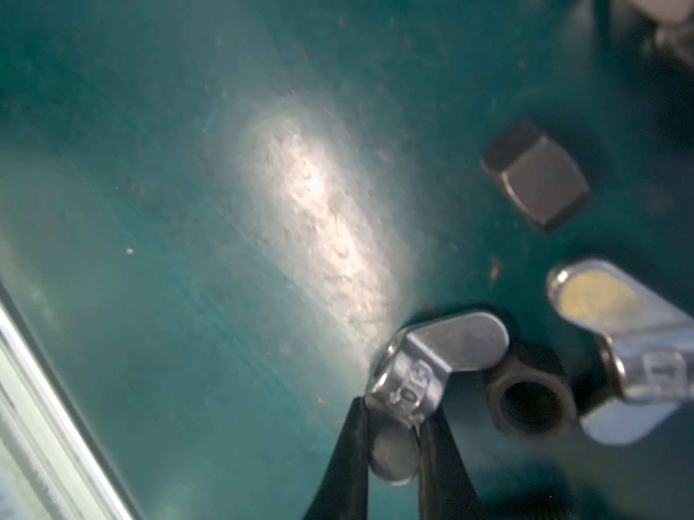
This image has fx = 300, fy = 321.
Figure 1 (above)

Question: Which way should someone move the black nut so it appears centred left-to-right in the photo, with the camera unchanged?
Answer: Left.

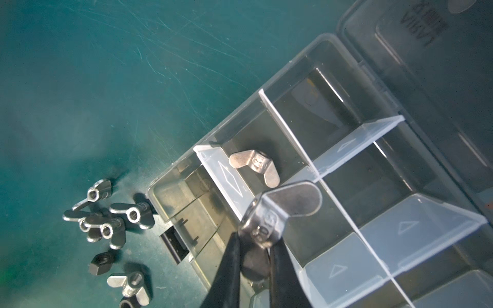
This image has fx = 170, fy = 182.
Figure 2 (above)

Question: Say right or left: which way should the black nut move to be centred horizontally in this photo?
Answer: Right.

